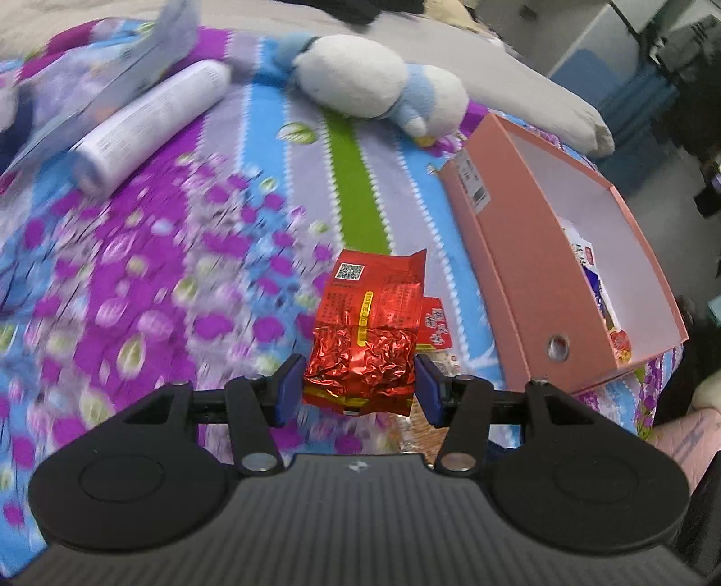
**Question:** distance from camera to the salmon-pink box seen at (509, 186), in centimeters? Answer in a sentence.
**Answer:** Relative to the camera, the salmon-pink box seen at (509, 186) sits at a depth of 30.9cm.

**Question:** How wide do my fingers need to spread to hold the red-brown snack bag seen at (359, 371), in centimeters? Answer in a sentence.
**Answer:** For the red-brown snack bag seen at (359, 371), the width is 4.9cm.

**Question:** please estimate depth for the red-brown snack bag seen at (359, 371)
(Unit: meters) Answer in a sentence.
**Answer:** The red-brown snack bag seen at (359, 371) appears at a camera distance of 0.149m.

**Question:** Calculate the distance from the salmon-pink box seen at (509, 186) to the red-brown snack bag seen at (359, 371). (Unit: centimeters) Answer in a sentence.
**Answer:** The salmon-pink box seen at (509, 186) and the red-brown snack bag seen at (359, 371) are 26.0cm apart.

